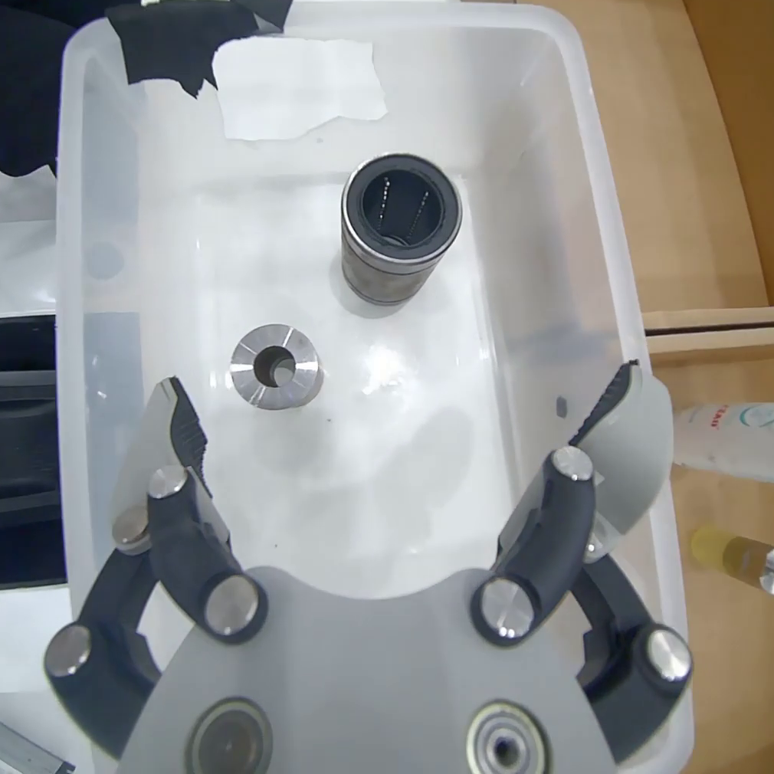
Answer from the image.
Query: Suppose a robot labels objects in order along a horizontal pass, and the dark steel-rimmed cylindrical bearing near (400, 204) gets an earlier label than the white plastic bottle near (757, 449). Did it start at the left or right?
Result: left
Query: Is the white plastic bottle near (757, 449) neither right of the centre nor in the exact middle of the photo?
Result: no
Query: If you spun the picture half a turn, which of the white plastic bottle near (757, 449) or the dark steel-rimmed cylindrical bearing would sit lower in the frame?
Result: the dark steel-rimmed cylindrical bearing
